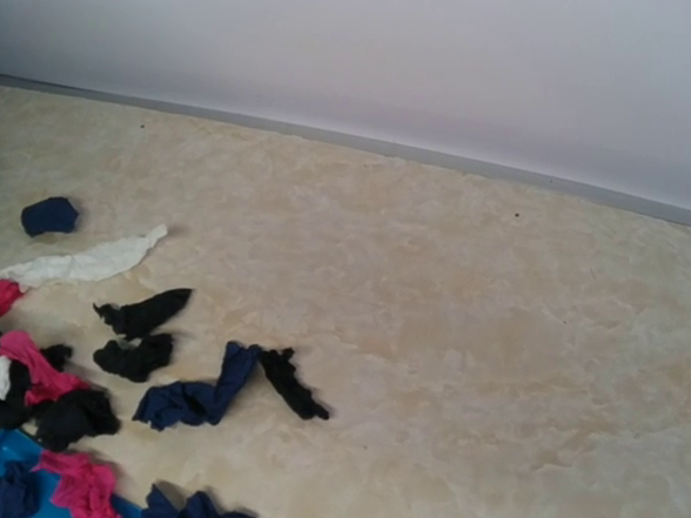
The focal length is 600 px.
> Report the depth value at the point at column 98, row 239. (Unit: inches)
Roughly 20 inches.
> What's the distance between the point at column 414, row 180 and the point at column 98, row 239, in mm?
Around 291 millimetres.
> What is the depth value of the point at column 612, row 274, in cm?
Estimated at 48 centimetres.
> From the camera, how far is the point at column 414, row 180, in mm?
I'd estimate 552 millimetres.
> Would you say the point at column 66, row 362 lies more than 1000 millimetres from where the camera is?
No
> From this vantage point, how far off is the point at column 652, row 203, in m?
Roughly 0.54 metres.
